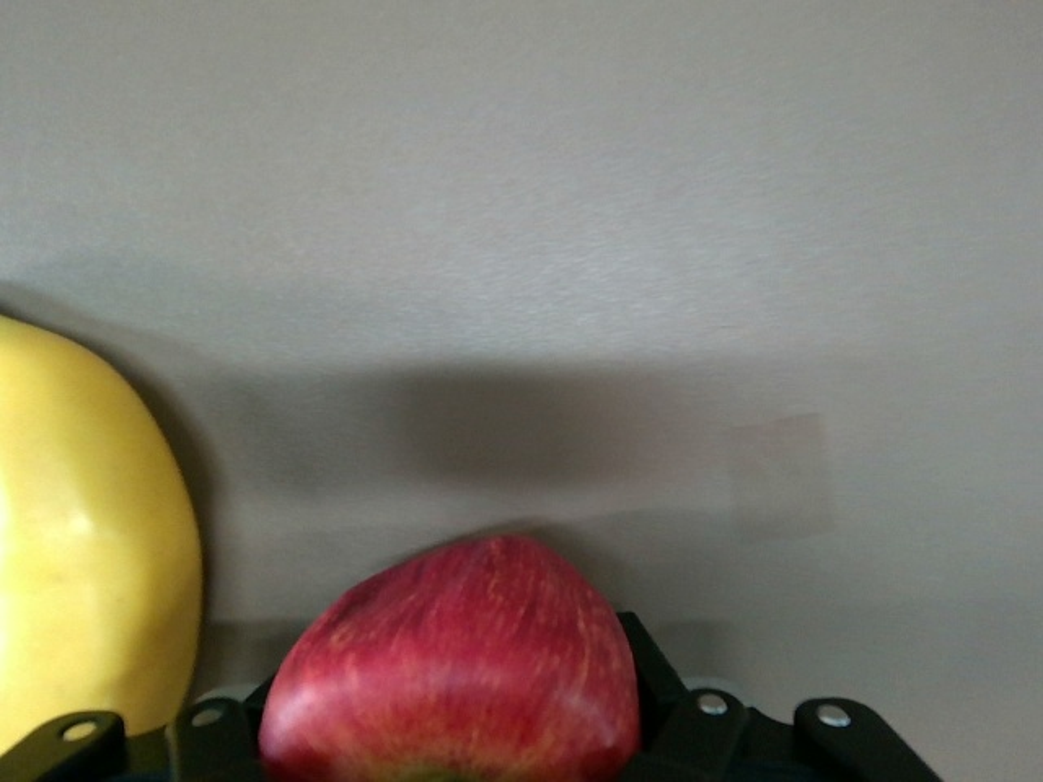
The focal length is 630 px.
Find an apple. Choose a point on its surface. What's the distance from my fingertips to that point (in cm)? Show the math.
Where the fingertips would meet: at (486, 636), depth ≈ 16.4 cm
Apple: at (473, 663), depth ≈ 9.2 cm
Ahead = object depth - fingertip depth = 9.2 - 16.4 = -7.2 cm
Right of the fingertips ≈ 0.3 cm
Down from the fingertips ≈ -2.4 cm
Straight-line distance = sqrt(ahead^2 + right^2 + down^2) = sqrt((-7.2)^2 + 0.3^2 + (-2.4)^2) = 7.6 cm
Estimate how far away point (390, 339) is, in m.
0.15
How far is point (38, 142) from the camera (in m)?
0.15
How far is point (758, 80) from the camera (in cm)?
14.3
